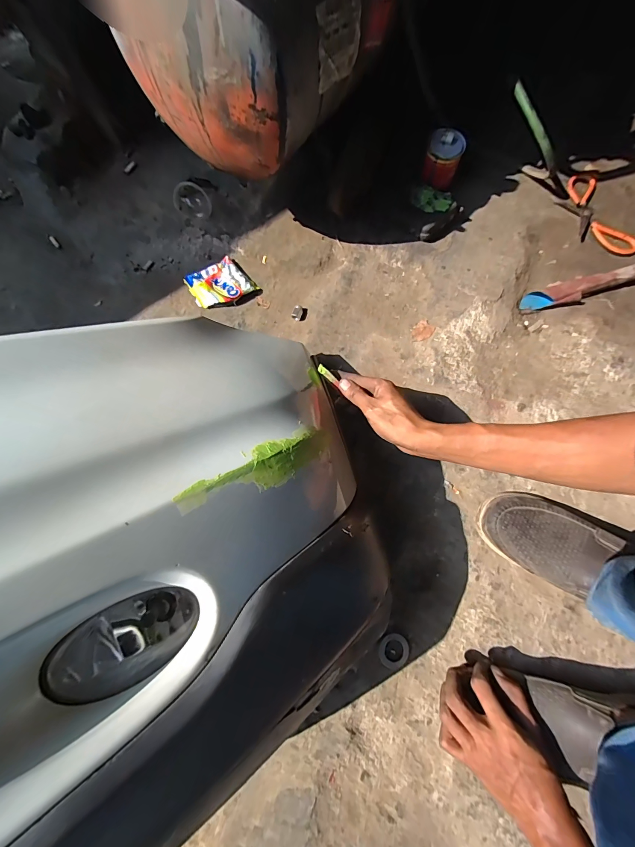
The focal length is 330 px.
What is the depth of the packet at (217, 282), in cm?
67.1
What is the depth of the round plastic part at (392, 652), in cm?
46.7
